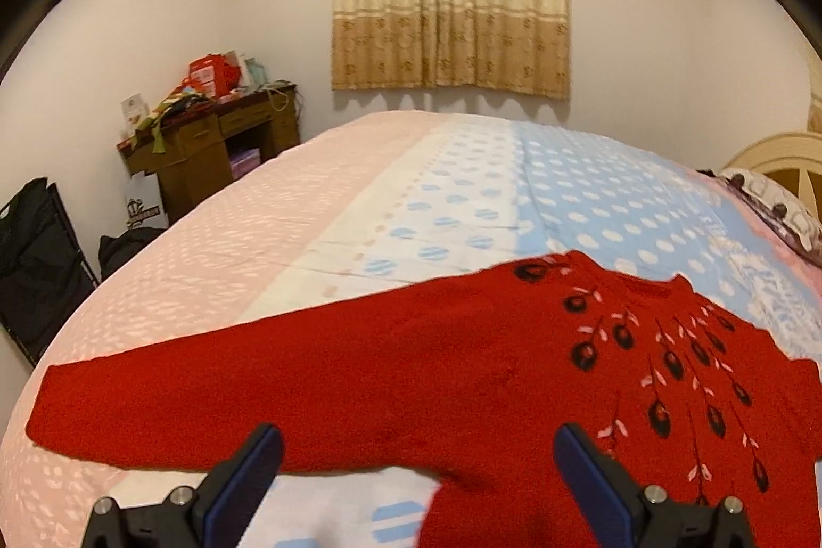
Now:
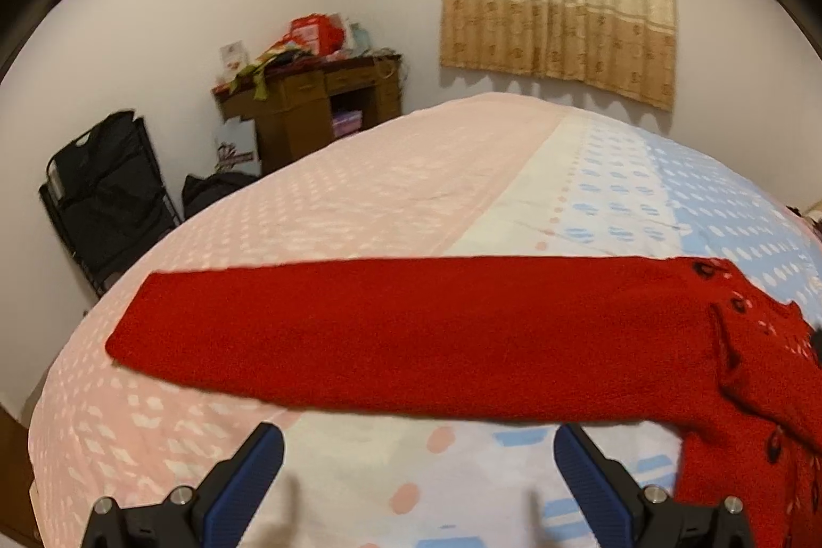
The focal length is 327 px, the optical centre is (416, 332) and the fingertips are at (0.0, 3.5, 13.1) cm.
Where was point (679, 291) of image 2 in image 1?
[479, 307]
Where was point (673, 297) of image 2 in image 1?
[466, 318]
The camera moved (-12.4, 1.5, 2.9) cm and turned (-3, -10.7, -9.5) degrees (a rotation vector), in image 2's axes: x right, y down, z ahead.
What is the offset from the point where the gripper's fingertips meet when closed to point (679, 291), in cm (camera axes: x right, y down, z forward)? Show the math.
Match in image 1: (479, 307)
Lens distortion: too large to triangulate
Depth ≈ 19.3 cm
Right of the camera ≈ 20.6 cm
Down from the camera ≈ -3.3 cm
Offset = (right, down, depth) - fingertips = (20.6, -3.3, 19.3) - (0.0, 3.5, 13.1) = (20.6, -6.8, 6.2) cm
Would the fingertips close on that exact spot? no
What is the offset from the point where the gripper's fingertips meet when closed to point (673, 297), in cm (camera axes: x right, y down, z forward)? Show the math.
Match in image 1: (466, 318)
Lens distortion: too large to triangulate
Depth ≈ 18.8 cm
Right of the camera ≈ 19.3 cm
Down from the camera ≈ -2.6 cm
Offset = (right, down, depth) - fingertips = (19.3, -2.6, 18.8) - (0.0, 3.5, 13.1) = (19.3, -6.1, 5.7) cm
Would the fingertips close on that exact spot? no
